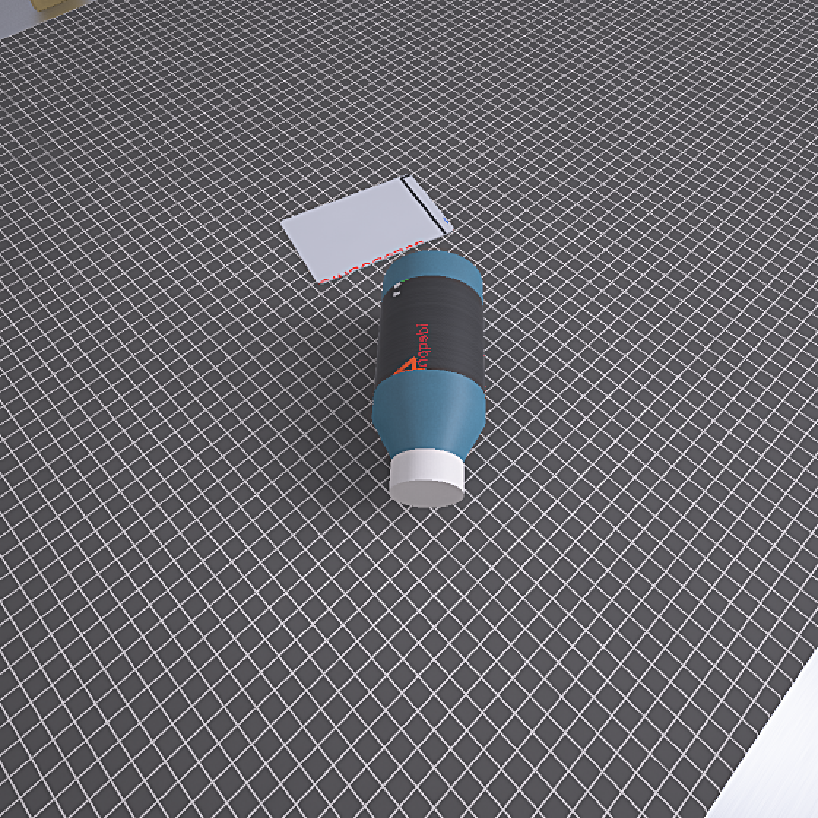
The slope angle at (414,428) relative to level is 34°.
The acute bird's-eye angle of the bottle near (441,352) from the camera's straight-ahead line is 2°.
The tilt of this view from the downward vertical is 30°.
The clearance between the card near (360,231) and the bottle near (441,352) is 0.038 m.
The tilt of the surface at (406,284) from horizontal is 30°.
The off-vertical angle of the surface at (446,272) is 77°.
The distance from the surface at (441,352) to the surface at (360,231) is 0.132 m.
